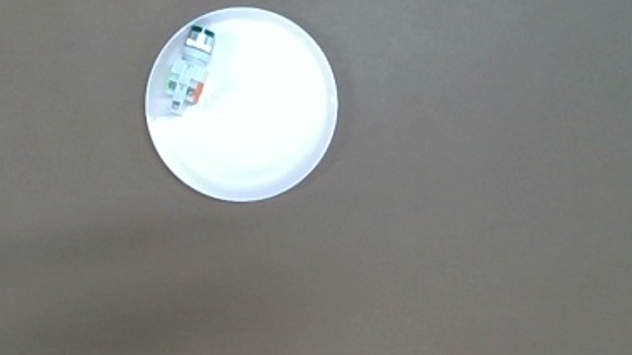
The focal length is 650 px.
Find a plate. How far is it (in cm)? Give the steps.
Position in the image: (257, 134)
Edges: (241, 7), (241, 200)
Apparent span = 200 - 7 = 193 px
Physical span ≈ 18.5 cm
Distance from the camera = focal length × physical span / apparent span = 650 × 18.5 / 193 = 62.3 cm
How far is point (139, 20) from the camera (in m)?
0.62
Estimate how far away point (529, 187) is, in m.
0.64
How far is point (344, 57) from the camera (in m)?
0.62
